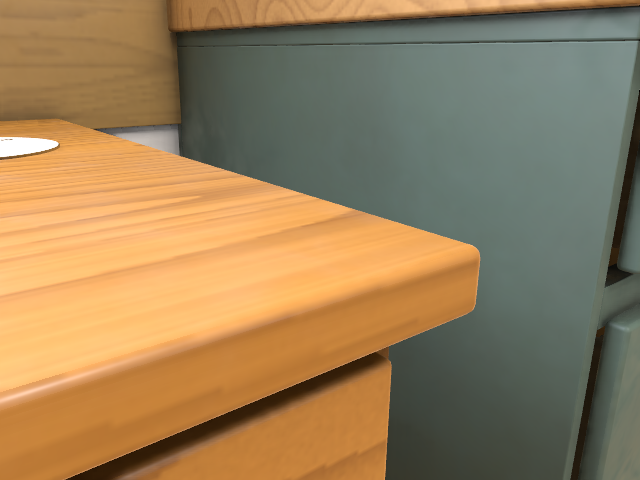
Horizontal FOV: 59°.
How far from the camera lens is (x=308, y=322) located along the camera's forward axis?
17.6cm

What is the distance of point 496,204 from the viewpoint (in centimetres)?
39.7

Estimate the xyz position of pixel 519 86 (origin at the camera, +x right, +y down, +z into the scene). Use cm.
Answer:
(12.9, -9.9, 36.7)

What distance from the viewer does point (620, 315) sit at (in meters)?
0.373

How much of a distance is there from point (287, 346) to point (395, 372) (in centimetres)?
35.8

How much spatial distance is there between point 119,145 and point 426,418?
1.136ft

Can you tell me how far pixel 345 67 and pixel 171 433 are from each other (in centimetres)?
39.7

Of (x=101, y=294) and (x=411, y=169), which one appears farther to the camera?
(x=411, y=169)

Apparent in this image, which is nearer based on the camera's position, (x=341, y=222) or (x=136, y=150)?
(x=341, y=222)

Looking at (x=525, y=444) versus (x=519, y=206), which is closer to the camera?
(x=519, y=206)

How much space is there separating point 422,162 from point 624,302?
0.566 feet

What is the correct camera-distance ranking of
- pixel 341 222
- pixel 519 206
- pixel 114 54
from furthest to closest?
1. pixel 114 54
2. pixel 519 206
3. pixel 341 222

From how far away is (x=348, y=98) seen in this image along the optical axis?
0.495m

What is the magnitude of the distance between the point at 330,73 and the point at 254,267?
347mm

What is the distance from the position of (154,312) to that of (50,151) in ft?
1.064

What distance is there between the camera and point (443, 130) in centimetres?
42.1

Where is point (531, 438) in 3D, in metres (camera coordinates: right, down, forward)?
(0.152, 0.142, 0.409)

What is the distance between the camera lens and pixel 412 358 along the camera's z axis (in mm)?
491

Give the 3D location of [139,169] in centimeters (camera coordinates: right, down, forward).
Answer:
(-11.7, -4.6, 37.1)

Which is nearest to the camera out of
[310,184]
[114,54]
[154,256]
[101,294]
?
[101,294]

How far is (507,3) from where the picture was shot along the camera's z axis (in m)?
0.353

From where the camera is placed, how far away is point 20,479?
5.15 inches

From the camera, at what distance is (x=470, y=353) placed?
44.0 cm
